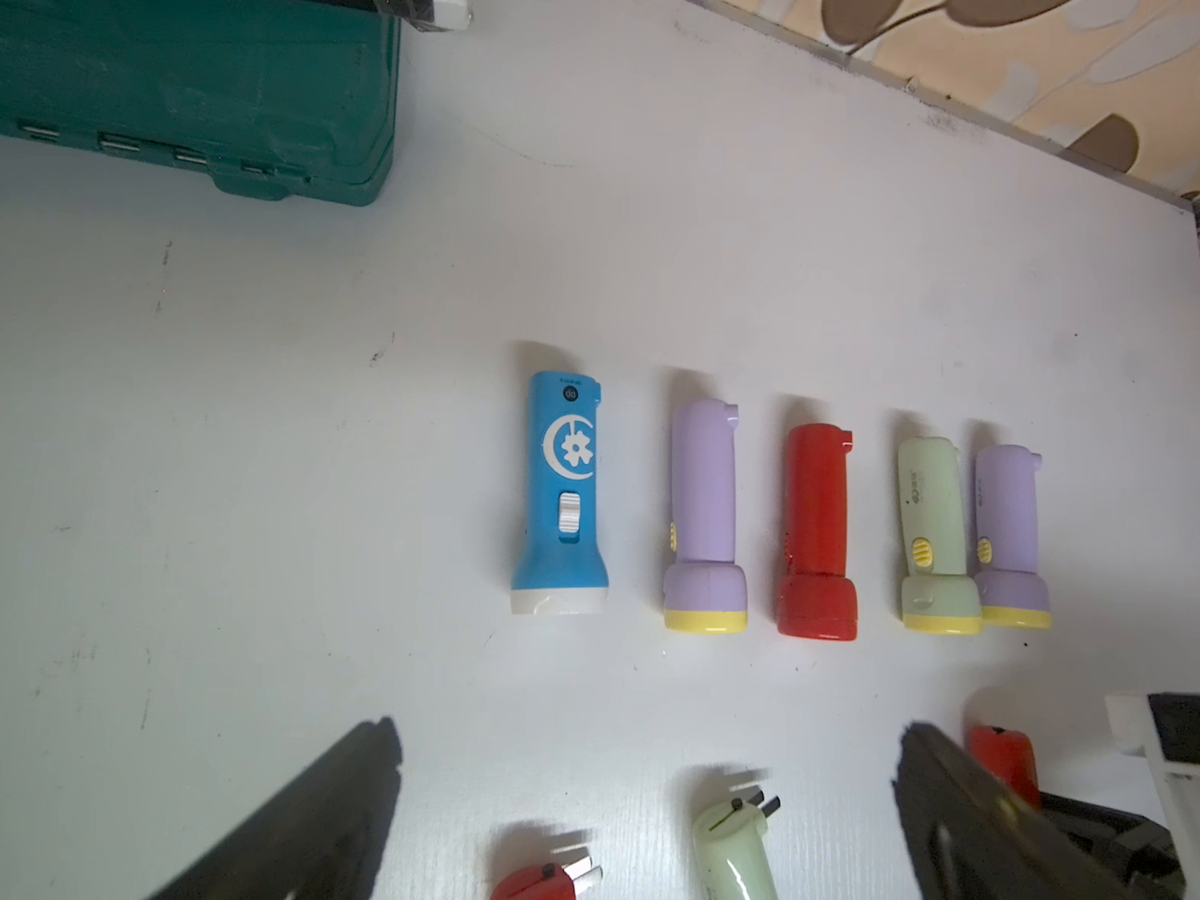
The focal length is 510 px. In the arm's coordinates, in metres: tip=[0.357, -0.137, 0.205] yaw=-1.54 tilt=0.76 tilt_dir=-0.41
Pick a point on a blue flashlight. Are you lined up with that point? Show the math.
Blue flashlight: at (559, 583)
Where the gripper would land if lowered vertically: (510, 636)
Error right in the picture ≈ 0.014 m
Error up in the picture ≈ 0.026 m
Picture right, in the arm's axes = (cos(yaw), sin(yaw)) = (cos(-1.54), sin(-1.54)) = (0.031, -1.000)
Picture up, in the arm's axes = (-sin(yaw), cos(yaw)) = (1.000, 0.031)
Move = error right × picture right + error up × picture up = 0.014 × (0.031, -1.000) + 0.026 × (1.000, 0.031) = (0.026, -0.013) m
Goal = tip + move = (0.357, -0.137) + (0.026, -0.013) = (0.383, -0.150) m
Distance to move = √(0.026² + (-0.013)²) = 0.029 m
Lined up (within 0.02 m)? 0.029 ≥ 0.02, so no
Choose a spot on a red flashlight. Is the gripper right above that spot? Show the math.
Red flashlight: at (815, 592)
Where the gripper would land if lowered vertically: (510, 636)
Error right in the picture ≈ 0.164 m
Error up in the picture ≈ 0.019 m
Picture right, in the arm's axes = (cos(yaw), sin(yaw)) = (cos(-1.54), sin(-1.54)) = (0.031, -1.000)
Picture up, in the arm's axes = (-sin(yaw), cos(yaw)) = (1.000, 0.031)
Move = error right × picture right + error up × picture up = 0.164 × (0.031, -1.000) + 0.019 × (1.000, 0.031) = (0.024, -0.163) m
Goal = tip + move = (0.357, -0.137) + (0.024, -0.163) = (0.381, -0.300) m
Distance to move = √(0.024² + (-0.163)²) = 0.165 m
Lined up (within 0.02 m)? 0.165 ≥ 0.02, so no
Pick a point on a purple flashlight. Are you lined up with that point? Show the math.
Purple flashlight: at (703, 577)
Where the gripper would land if lowered vertically: (510, 636)
Error right in the picture ≈ 0.091 m
Error up in the picture ≈ 0.028 m
Picture right, in the arm's axes = (cos(yaw), sin(yaw)) = (cos(-1.54), sin(-1.54)) = (0.031, -1.000)
Picture up, in the arm's axes = (-sin(yaw), cos(yaw)) = (1.000, 0.031)
Move = error right × picture right + error up × picture up = 0.091 × (0.031, -1.000) + 0.028 × (1.000, 0.031) = (0.031, -0.090) m
Goal = tip + move = (0.357, -0.137) + (0.031, -0.090) = (0.388, -0.227) m
Distance to move = √(0.031² + (-0.090)²) = 0.095 m
Lined up (within 0.02 m)? 0.095 ≥ 0.02, so no
